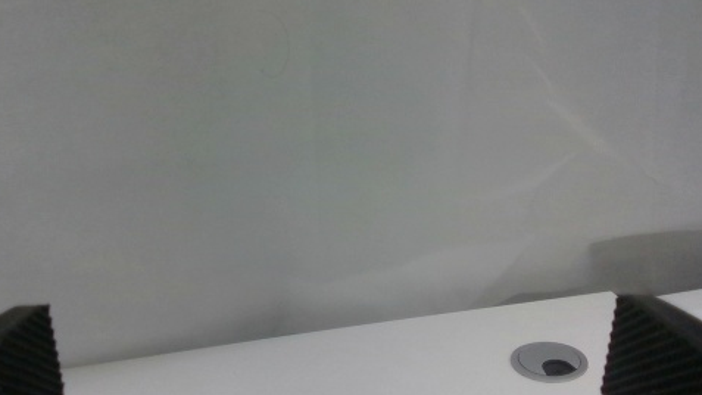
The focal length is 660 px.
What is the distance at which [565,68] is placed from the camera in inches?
25.01

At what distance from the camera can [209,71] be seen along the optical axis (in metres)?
0.55

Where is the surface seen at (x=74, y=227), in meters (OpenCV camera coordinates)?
(-0.240, 0.026, 0.564)

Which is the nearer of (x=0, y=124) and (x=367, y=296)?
(x=0, y=124)

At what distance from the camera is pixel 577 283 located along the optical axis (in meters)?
0.70

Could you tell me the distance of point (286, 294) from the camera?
2.054ft

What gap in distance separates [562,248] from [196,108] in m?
0.39

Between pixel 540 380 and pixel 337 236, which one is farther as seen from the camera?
pixel 337 236

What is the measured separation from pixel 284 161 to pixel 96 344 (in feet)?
0.79

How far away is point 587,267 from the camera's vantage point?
69.9cm

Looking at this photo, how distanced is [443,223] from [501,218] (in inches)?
2.32

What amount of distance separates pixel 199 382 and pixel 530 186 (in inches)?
14.10

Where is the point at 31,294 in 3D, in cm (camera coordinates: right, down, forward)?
(-28.1, 8.5, 57.1)

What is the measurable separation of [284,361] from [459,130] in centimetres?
26.2

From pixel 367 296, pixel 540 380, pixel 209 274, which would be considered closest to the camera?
pixel 540 380

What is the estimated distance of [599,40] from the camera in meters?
0.64

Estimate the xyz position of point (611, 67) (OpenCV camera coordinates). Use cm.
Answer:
(24.5, -12.3, 64.6)

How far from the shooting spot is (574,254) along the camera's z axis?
69.1 cm

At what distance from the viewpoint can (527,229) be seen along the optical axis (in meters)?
0.67

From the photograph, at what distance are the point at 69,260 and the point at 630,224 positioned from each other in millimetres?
543

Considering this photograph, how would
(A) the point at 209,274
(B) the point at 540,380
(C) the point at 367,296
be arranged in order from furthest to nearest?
(C) the point at 367,296 → (A) the point at 209,274 → (B) the point at 540,380

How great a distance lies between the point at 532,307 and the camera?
0.64 meters

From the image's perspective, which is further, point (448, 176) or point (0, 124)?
point (448, 176)
